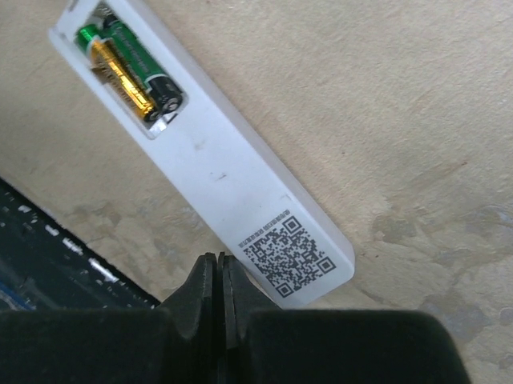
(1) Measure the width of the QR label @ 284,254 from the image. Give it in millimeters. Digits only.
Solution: 24
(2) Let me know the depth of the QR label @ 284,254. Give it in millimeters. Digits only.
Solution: 131
